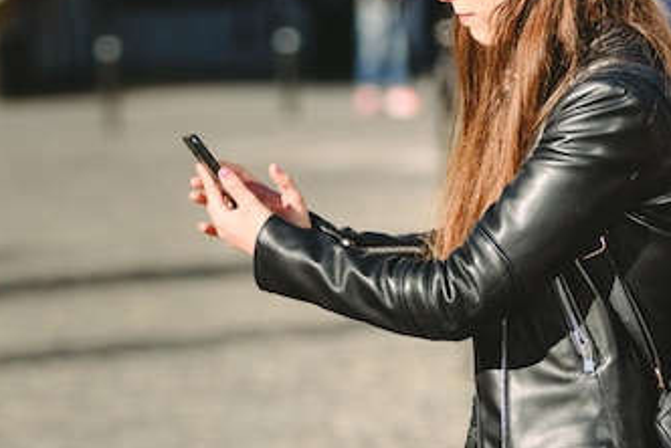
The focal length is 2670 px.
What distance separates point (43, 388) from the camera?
10.0 metres

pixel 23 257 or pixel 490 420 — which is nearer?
pixel 490 420

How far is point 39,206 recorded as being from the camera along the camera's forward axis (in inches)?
696

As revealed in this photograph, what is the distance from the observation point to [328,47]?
39.6 metres

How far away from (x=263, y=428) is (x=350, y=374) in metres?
1.32

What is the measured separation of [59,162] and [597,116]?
60.9 ft

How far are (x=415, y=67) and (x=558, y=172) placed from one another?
102ft

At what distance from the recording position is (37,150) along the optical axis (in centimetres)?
2336

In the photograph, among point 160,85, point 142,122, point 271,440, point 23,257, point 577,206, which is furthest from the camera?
point 160,85

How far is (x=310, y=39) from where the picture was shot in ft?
135

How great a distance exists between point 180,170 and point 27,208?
9.74 ft

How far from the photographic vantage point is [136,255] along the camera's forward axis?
14.5 metres

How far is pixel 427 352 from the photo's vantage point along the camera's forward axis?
432 inches

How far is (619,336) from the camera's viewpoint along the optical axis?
345cm

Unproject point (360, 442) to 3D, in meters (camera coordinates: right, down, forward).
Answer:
(0.08, 0.72, 8.77)

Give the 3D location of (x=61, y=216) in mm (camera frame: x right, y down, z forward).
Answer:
(-1740, -45, 16901)

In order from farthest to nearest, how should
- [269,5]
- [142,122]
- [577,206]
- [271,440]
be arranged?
1. [269,5]
2. [142,122]
3. [271,440]
4. [577,206]

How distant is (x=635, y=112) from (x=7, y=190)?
15.9m

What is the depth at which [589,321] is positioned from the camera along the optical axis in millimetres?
3444

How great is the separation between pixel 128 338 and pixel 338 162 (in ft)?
31.2

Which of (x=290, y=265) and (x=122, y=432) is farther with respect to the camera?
(x=122, y=432)

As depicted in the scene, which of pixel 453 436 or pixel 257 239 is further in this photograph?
pixel 453 436

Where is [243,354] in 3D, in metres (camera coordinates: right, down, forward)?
(-0.37, 0.53, 10.84)
